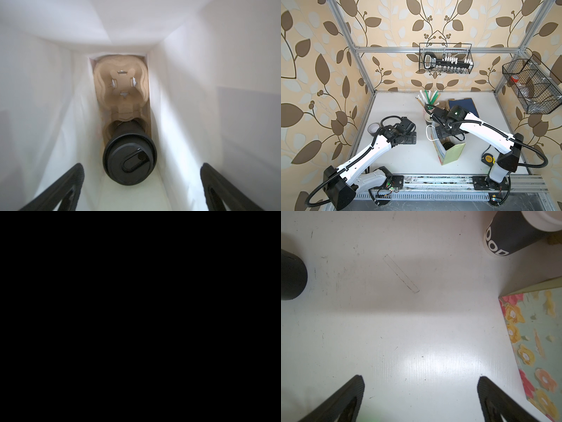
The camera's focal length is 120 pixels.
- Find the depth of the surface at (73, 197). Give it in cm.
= 8.4
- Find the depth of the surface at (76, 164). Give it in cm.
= 8.8
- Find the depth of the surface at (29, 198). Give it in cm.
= 10.0
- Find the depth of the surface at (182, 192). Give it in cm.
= 14.6
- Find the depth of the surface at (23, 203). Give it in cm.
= 9.6
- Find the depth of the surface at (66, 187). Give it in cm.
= 7.6
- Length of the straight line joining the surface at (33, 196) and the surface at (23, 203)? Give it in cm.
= 0.8
